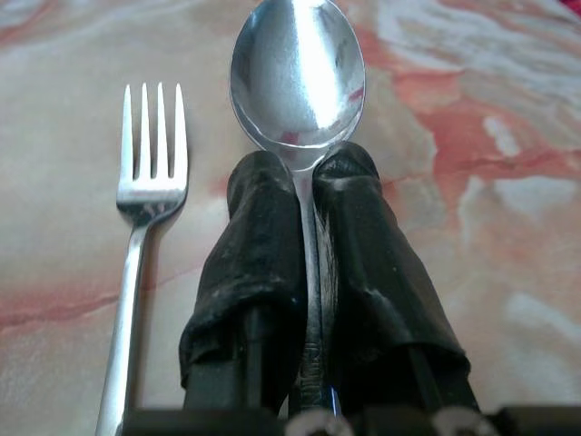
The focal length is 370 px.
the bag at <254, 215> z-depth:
Not visible
Distance (the spot at <334, 129>, the spoon at <299, 73>):
2.1 centimetres
